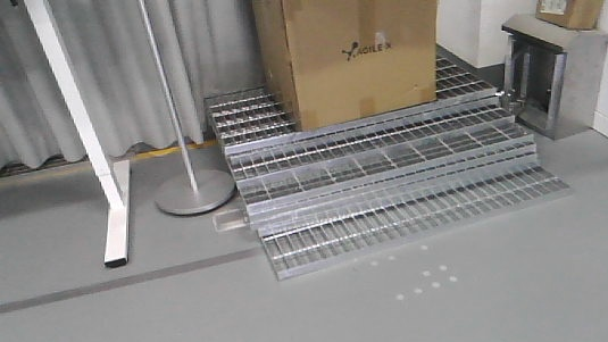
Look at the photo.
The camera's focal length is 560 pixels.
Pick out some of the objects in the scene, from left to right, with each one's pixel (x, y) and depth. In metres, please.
1. white metal stand: [114, 177]; 1.787 m
2. round metal stand: [190, 193]; 1.878 m
3. gray curtain: [209, 48]; 2.184 m
4. metal wire rack: [243, 121]; 1.930 m
5. metal wire rack: [247, 167]; 1.730 m
6. metal wire rack: [282, 192]; 1.657 m
7. brown cardboard box: [326, 61]; 1.674 m
8. metal wire rack: [396, 190]; 1.726 m
9. metal wire rack: [468, 198]; 1.763 m

